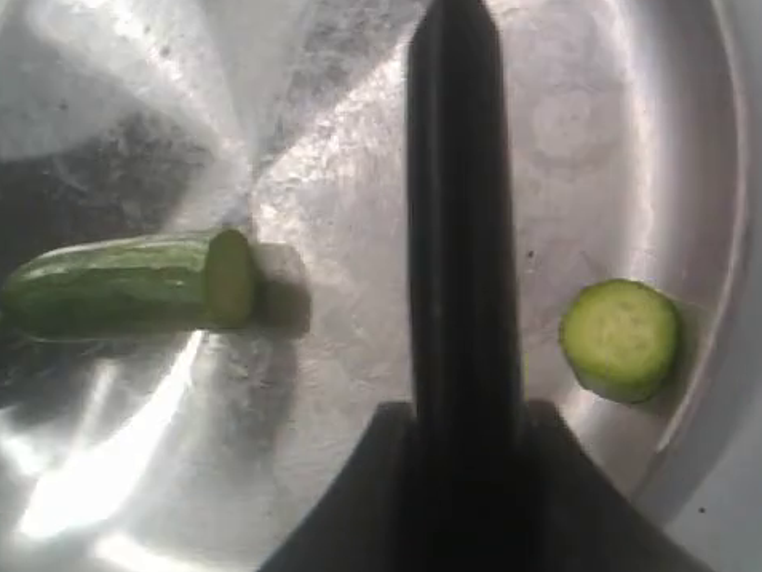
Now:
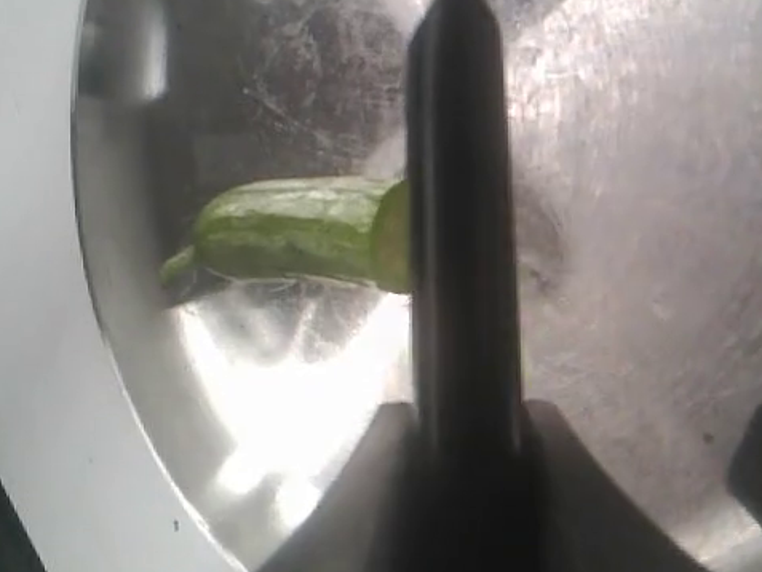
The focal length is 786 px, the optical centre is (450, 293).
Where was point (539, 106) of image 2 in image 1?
[336, 170]
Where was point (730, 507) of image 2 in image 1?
hidden
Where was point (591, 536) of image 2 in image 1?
on the gripper
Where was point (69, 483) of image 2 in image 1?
out of view
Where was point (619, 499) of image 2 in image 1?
on the gripper
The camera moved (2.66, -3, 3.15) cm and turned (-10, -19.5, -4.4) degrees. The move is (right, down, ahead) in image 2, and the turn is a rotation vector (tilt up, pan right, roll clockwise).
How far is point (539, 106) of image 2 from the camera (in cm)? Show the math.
In image 1: (336, 170)
Lens distortion: small
Without the rotation = (336, 170) rotated by (10, 19.5, 4.4) degrees = (624, 22)
Disparity in x = 624 - 539 = 85 px
Pixels from centre = 624 - 450 = 174 px
Depth = (focal length * move right - pixels from centre * move ahead) / disparity = (786 * 2.66 - 174 * 3.15) / 85 = (2090.76 - 548.1) / 85 = 1542.66 / 85 = 18.1 cm
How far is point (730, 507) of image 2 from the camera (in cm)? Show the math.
In image 1: hidden, so can't triangulate
Estimated depth: about 15.9 cm
